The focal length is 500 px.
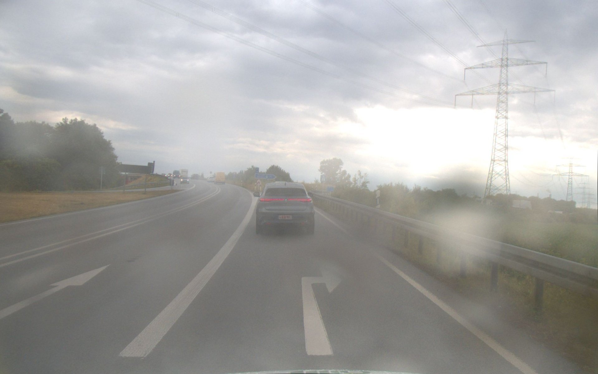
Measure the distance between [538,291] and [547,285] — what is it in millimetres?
797

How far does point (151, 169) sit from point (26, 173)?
95.6 feet

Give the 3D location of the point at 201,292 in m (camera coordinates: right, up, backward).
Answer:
(-1.42, -1.44, -7.01)

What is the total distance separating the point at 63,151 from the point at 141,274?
72.1 metres

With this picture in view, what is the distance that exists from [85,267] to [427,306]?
19.6 ft

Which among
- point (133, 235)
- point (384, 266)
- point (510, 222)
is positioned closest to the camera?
point (384, 266)

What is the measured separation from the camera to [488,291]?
6.93m

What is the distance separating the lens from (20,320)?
5.49 m

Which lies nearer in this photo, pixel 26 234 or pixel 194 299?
pixel 194 299

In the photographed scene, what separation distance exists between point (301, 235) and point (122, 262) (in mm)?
5650

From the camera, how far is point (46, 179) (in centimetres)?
6790

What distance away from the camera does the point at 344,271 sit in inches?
342

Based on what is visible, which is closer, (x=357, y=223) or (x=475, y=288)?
(x=475, y=288)

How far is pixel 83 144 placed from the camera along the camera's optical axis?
73998 mm

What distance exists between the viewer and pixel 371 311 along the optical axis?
604 cm

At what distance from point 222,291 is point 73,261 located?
155 inches

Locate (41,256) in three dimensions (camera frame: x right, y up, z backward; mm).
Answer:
(-5238, -1382, -10028)

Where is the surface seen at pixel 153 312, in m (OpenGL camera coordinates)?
(-1.79, -1.45, -5.97)

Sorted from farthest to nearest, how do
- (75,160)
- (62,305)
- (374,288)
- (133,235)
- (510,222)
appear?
(75,160) > (133,235) > (510,222) > (374,288) > (62,305)

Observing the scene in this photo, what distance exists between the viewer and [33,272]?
8.55 meters

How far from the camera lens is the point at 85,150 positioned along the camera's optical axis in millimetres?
75123

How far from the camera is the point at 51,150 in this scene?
72019mm

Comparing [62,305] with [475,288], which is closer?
[62,305]
